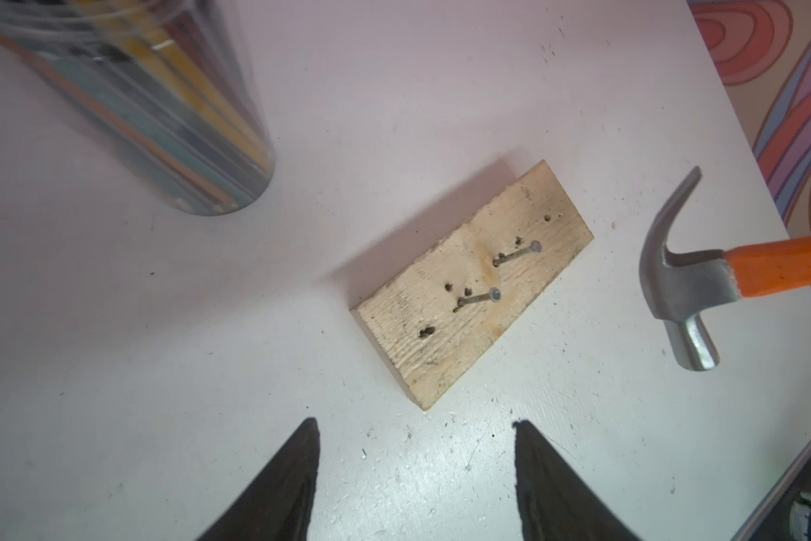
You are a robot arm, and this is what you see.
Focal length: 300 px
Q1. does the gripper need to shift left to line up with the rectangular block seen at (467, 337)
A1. no

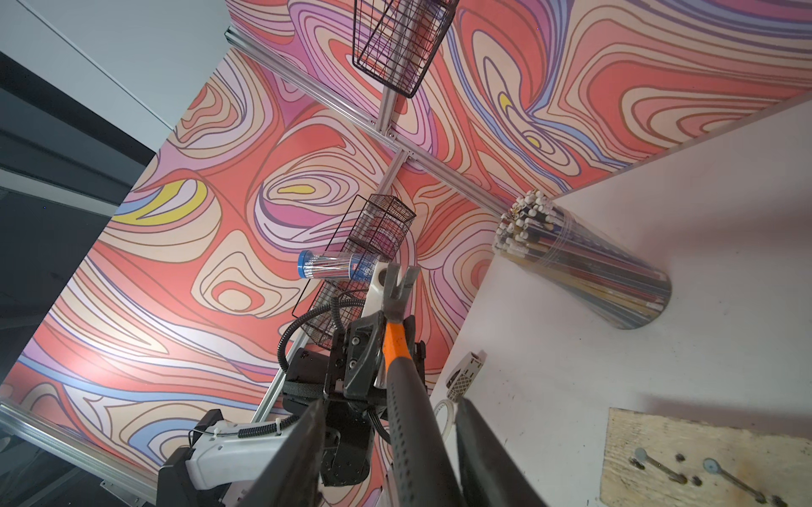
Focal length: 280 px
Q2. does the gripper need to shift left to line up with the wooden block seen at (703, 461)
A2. no

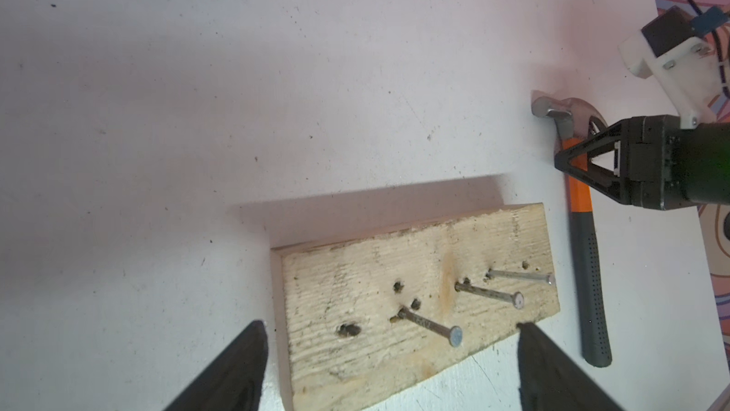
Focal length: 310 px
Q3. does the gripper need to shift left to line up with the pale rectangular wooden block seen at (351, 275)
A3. yes

